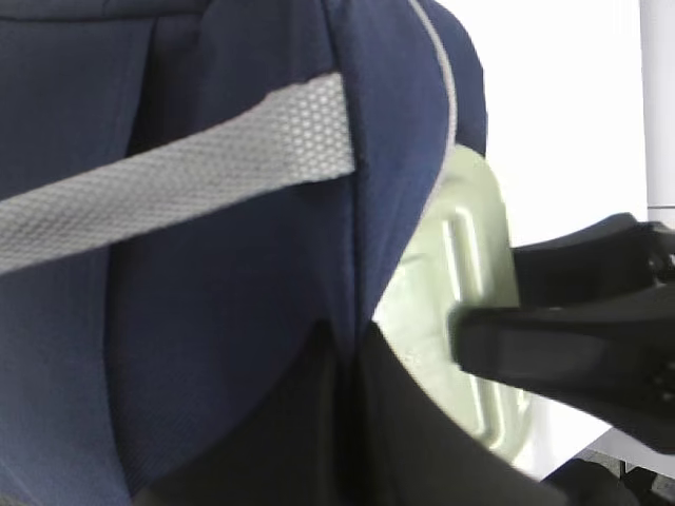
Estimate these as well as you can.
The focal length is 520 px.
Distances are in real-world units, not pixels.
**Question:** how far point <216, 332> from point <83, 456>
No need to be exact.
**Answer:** ~0.04m

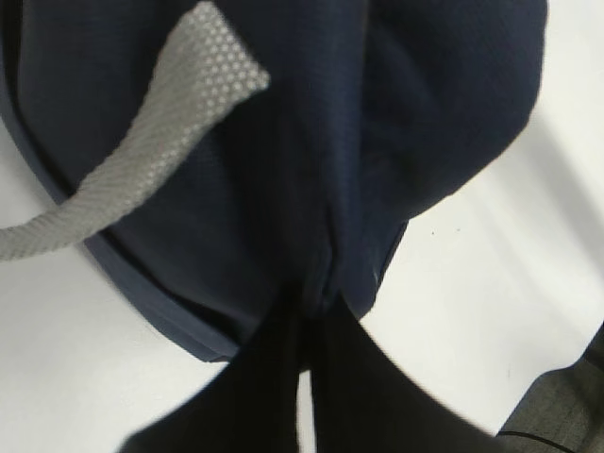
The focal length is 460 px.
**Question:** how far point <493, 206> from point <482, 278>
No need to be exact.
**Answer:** ~0.07m

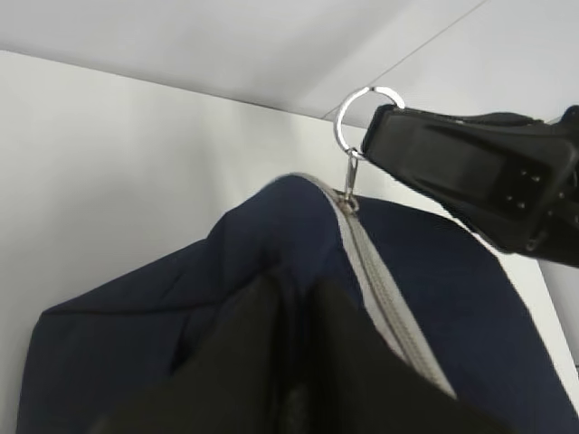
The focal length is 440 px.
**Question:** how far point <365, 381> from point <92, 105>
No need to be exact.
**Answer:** ~0.31m

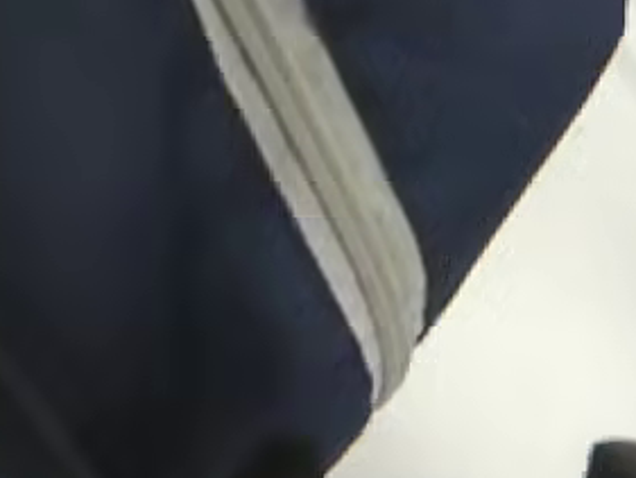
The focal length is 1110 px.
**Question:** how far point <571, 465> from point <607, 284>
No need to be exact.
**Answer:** ~0.07m

